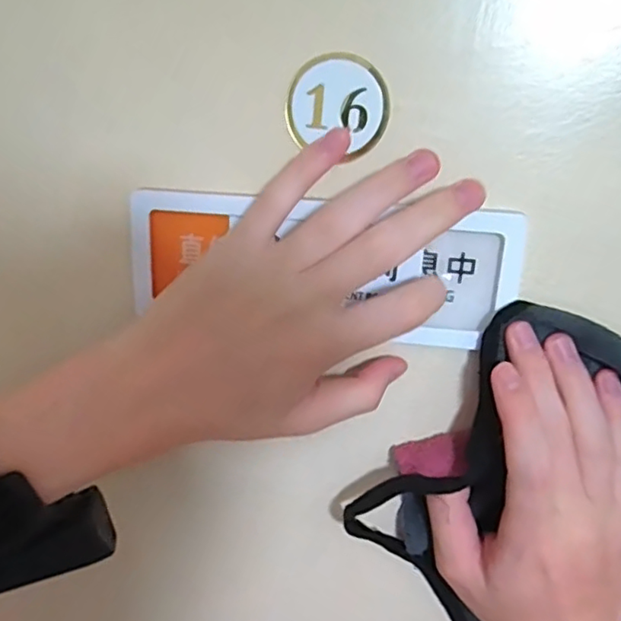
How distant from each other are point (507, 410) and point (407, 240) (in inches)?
3.61

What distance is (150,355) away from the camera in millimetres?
263

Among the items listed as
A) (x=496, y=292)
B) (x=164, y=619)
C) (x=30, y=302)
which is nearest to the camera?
(x=496, y=292)

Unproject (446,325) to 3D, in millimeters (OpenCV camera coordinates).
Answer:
(70, 8, 303)

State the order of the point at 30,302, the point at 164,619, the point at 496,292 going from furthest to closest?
the point at 30,302, the point at 164,619, the point at 496,292

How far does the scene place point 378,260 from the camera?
0.793ft

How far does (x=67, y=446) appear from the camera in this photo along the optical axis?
249 millimetres

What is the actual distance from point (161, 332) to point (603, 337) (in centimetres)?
20.5

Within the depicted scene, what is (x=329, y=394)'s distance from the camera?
0.287m

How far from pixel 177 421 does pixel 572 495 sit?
0.187 metres

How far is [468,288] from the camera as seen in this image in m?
0.296

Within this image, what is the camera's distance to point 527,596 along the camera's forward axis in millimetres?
284

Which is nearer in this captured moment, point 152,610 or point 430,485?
point 430,485

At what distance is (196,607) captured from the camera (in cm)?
41.5

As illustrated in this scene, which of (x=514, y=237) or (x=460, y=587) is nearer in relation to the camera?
(x=514, y=237)

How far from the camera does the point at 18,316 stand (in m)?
0.544

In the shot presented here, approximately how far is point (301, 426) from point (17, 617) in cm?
78.5

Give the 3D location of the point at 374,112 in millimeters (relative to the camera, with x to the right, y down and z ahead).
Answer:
(29, -92, 274)

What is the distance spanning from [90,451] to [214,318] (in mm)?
77

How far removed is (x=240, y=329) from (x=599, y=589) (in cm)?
21.6

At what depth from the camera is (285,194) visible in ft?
0.845

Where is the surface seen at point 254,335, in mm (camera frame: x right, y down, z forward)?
(-24, 11, 257)

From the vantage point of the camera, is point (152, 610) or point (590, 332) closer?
point (590, 332)
